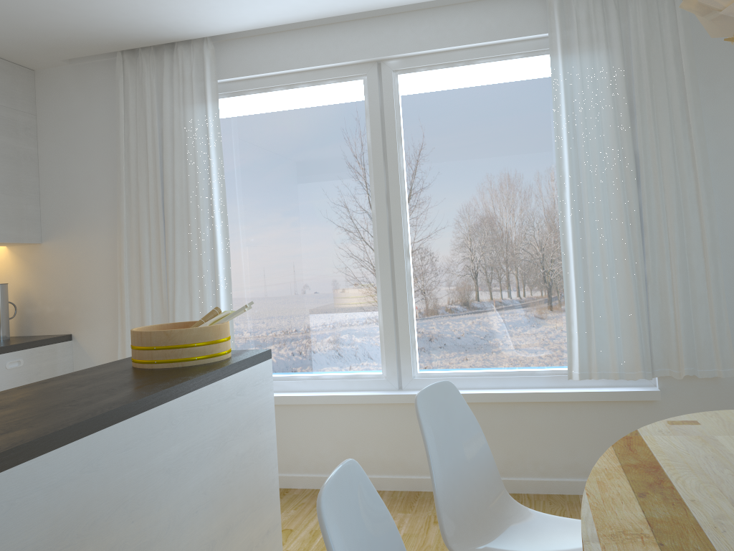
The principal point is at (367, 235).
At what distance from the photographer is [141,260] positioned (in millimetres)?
3888

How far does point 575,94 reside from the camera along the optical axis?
3361 millimetres

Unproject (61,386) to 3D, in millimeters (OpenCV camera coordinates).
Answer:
(-992, 489, 2060)

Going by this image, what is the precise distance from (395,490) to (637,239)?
1892mm

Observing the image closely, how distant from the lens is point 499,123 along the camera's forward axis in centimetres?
358

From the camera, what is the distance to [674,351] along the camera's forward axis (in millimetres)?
3157

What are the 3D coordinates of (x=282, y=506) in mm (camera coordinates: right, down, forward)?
(-461, 1468, 3443)

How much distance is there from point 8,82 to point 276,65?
1.72 metres

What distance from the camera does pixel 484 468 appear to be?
6.63 feet

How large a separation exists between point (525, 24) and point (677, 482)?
2640mm

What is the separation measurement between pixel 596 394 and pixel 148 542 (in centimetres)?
236

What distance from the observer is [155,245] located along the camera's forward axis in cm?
389

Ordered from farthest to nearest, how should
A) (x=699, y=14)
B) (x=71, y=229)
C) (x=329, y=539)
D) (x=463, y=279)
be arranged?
1. (x=71, y=229)
2. (x=463, y=279)
3. (x=699, y=14)
4. (x=329, y=539)

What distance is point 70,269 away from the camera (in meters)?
4.11

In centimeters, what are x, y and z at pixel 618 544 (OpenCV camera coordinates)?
(47, 58, 120)

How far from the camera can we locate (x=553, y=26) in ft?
11.2

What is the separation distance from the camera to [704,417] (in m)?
2.01

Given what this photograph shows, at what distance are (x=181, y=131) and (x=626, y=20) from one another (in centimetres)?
259

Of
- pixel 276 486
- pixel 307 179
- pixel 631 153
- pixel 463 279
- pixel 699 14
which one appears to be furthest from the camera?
pixel 307 179

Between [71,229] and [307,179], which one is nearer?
[307,179]

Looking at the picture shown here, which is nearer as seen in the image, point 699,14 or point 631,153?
point 699,14

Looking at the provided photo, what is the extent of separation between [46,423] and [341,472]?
31.0 inches

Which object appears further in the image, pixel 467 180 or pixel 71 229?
pixel 71 229
